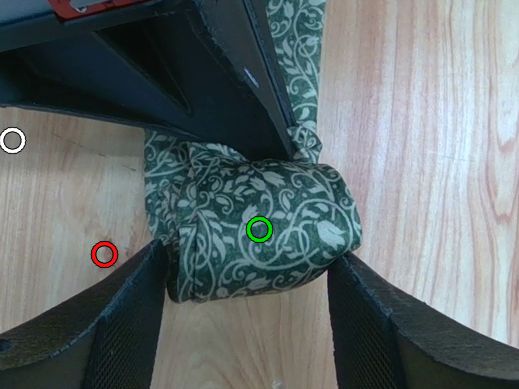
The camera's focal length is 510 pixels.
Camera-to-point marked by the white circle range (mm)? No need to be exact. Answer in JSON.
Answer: {"result_mm": 171}
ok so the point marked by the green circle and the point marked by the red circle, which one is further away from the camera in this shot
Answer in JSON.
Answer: {"result": "point marked by the red circle"}
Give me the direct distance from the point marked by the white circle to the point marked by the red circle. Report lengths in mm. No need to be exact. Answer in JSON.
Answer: {"result_mm": 51}
